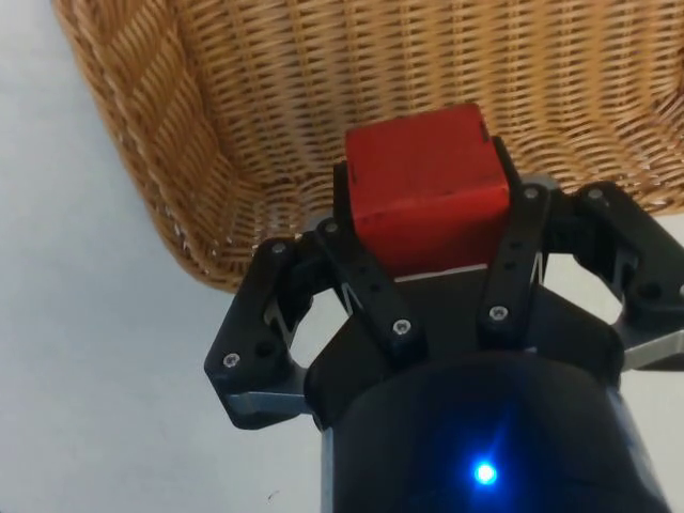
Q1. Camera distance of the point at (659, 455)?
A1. ~60.4 centimetres.

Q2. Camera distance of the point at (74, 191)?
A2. ~36.5 centimetres.

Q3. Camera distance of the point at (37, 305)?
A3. ~42.0 centimetres.

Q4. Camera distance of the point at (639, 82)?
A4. ~33.2 centimetres.

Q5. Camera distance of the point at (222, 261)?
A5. ~32.9 centimetres.

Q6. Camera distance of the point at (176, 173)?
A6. ~30.1 centimetres.

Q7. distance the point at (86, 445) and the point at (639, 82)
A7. ~46.7 centimetres.

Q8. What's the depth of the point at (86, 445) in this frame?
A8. ~52.3 centimetres.

